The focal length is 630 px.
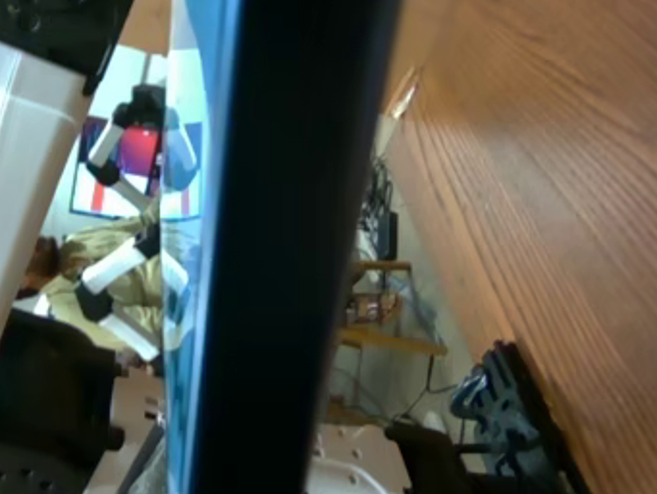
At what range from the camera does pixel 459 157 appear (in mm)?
731

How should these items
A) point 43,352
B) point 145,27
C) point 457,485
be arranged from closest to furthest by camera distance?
1. point 43,352
2. point 457,485
3. point 145,27

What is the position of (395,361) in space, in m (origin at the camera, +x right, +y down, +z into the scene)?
(0.262, 0.465, 2.648)

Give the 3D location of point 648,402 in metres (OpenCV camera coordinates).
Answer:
(0.212, 0.104, 0.463)

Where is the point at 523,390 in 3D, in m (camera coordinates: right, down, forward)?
(0.156, 0.117, 0.549)

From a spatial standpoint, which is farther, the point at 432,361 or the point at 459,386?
the point at 432,361

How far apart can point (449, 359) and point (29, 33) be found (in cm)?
223.2

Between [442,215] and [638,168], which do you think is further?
[442,215]

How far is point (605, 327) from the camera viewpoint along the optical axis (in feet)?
1.655

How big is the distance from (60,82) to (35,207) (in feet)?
0.176

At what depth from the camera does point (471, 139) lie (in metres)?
0.712

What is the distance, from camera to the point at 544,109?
0.609 m

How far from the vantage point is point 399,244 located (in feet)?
9.278

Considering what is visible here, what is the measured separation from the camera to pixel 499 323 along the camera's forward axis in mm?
617

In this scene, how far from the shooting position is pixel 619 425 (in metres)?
0.481

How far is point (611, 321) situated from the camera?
1.640ft

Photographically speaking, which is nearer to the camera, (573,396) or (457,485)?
(457,485)

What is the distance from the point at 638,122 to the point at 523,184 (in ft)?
0.425

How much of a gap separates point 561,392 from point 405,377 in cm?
207.8

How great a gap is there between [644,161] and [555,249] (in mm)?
103

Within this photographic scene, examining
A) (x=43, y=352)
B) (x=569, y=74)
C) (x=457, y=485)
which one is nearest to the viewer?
(x=43, y=352)

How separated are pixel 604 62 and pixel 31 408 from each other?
0.507m

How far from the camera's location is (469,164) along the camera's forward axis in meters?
0.708
